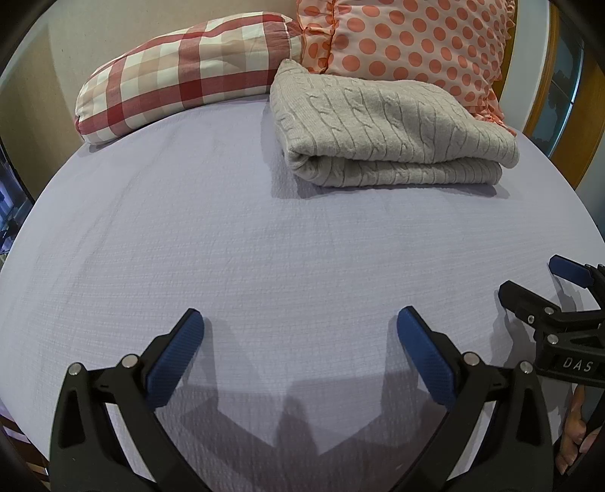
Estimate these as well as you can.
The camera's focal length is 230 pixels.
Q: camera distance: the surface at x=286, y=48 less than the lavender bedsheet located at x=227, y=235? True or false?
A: False.
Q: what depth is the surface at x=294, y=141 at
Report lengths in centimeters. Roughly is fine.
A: Around 14 centimeters.
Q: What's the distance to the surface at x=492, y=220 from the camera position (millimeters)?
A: Around 159 millimeters.
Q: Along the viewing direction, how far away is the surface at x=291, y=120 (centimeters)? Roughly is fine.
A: Around 15 centimeters.
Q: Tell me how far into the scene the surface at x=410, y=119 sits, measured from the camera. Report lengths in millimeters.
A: Around 147 millimeters.
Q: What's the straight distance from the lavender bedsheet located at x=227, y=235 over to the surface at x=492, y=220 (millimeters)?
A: Around 225 millimeters.
